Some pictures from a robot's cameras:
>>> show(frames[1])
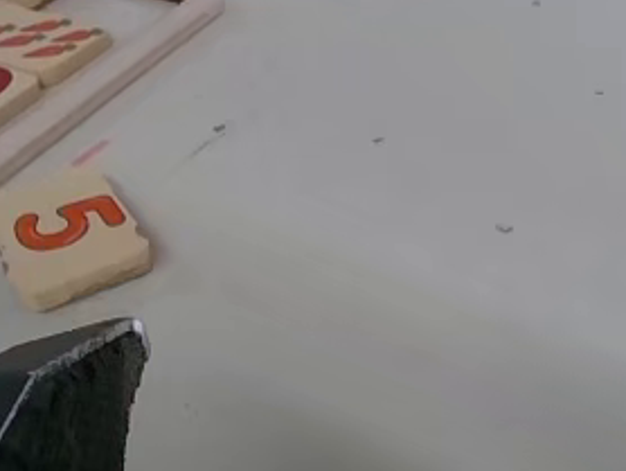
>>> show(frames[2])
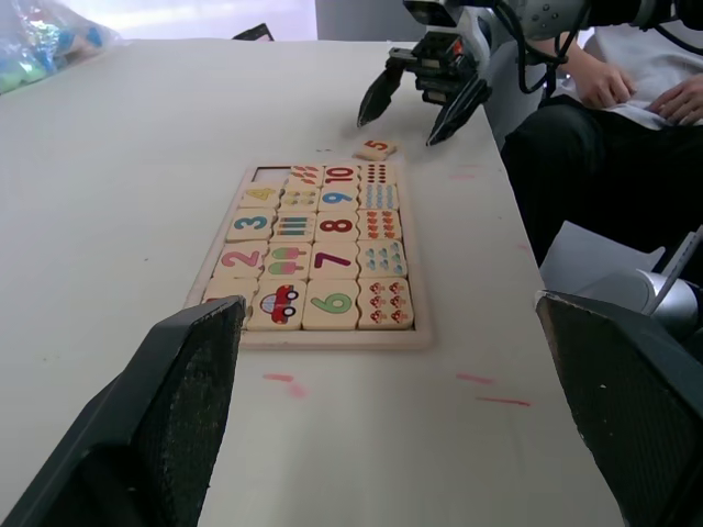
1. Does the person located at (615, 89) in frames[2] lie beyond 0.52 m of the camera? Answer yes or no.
yes
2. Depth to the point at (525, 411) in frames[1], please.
I'd say 0.147 m.
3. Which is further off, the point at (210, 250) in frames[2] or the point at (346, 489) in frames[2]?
That would be the point at (210, 250) in frames[2].
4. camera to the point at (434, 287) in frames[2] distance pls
Roughly 0.248 m from the viewpoint.
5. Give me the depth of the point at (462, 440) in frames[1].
It's roughly 0.143 m from the lens.
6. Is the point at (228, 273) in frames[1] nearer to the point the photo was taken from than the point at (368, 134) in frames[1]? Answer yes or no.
yes
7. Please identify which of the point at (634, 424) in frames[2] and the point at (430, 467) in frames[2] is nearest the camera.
The nearer one is the point at (634, 424) in frames[2].
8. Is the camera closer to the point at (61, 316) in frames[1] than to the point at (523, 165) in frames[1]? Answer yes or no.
yes
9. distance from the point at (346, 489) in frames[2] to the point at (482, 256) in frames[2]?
Close to 0.163 m.
